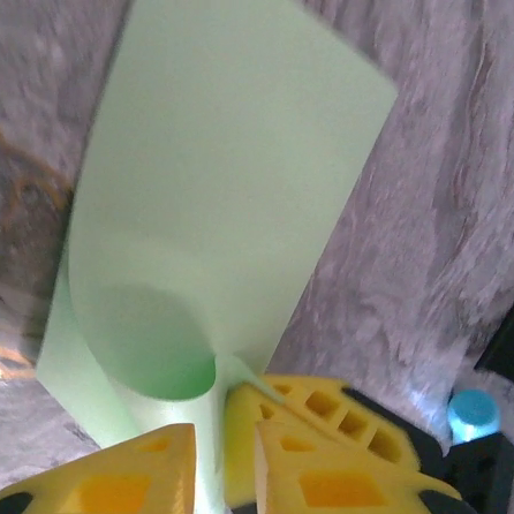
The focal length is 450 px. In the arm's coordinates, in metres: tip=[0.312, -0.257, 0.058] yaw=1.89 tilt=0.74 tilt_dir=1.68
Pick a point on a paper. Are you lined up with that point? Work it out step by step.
Paper: pixel (240, 120)
Spot straight below the gripper: (116, 344)
Error right in the image ≈ 0.041 m
Error up in the image ≈ 0.051 m
Image right, in the arm's axes = (cos(yaw), sin(yaw)) = (cos(1.89), sin(1.89)) = (-0.314, 0.949)
Image up, in the arm's axes = (-sin(yaw), cos(yaw)) = (-0.949, -0.314)
Move = error right · image right + error up · image up = 0.041 · (-0.314, 0.949) + 0.051 · (-0.949, -0.314) = (-0.061, 0.023) m
Goal = tip + move = (0.312, -0.257) + (-0.061, 0.023) = (0.251, -0.234) m
Distance to move = √((-0.061)² + 0.023²) = 0.065 m
Lined up (within 0.02 m)? 0.065 ≥ 0.02, so no
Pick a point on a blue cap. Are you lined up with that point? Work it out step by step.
Blue cap: pixel (473, 414)
Spot straight below the gripper: (116, 344)
Error right in the image ≈ 0.313 m
Error up in the image ≈ -0.252 m
Image right, in the arm's axes = (cos(yaw), sin(yaw)) = (cos(1.89), sin(1.89)) = (-0.314, 0.949)
Image up, in the arm's axes = (-sin(yaw), cos(yaw)) = (-0.949, -0.314)
Move = error right · image right + error up · image up = 0.313 · (-0.314, 0.949) + (-0.252) · (-0.949, -0.314) = (0.141, 0.376) m
Goal = tip + move = (0.312, -0.257) + (0.141, 0.376) = (0.453, 0.119) m
Distance to move = √(0.141² + 0.376²) = 0.402 m
Lined up (within 0.02 m)? 0.402 ≥ 0.02, so no
